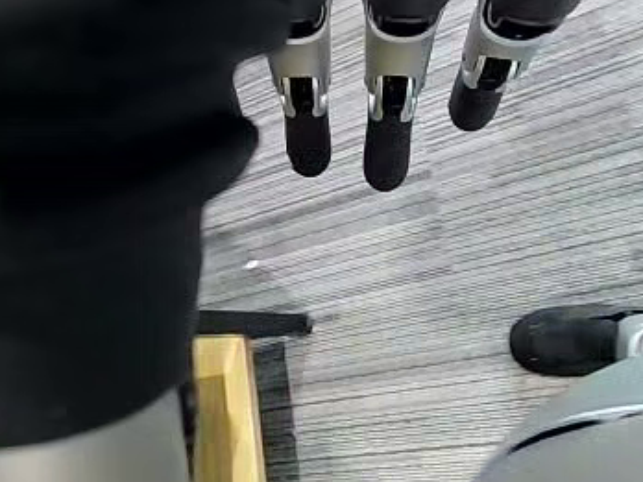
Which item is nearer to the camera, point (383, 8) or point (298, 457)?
point (383, 8)

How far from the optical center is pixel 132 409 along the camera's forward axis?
64 millimetres

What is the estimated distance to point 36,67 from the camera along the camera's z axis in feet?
0.144

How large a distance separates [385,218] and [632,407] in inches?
20.21

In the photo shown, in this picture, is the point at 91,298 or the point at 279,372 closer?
the point at 91,298

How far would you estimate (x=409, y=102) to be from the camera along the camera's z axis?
0.482ft

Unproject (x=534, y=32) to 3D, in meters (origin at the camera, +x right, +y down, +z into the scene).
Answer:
(0.045, -0.044, 0.113)

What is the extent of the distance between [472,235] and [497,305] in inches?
3.05

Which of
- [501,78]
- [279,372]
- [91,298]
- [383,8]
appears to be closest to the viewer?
[91,298]

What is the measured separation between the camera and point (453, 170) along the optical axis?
23.87 inches

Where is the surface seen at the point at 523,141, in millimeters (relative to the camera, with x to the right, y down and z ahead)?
(212, -105, 571)

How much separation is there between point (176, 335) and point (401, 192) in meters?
0.583

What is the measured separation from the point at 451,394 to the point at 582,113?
31.7 cm

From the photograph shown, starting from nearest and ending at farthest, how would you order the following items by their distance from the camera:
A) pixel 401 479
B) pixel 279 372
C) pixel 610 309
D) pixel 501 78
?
pixel 501 78, pixel 610 309, pixel 401 479, pixel 279 372

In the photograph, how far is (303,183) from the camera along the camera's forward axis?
2.307ft

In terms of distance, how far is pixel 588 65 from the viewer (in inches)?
21.51

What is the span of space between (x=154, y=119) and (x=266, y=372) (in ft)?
2.210

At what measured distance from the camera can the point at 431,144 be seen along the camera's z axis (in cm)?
62.2

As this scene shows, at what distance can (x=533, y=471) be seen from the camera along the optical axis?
12.3 cm

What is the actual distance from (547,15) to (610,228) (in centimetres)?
48.4

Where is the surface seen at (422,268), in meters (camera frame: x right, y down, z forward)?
(0.110, 0.030, 0.613)

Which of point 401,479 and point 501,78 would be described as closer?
point 501,78

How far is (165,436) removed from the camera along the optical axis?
0.231ft
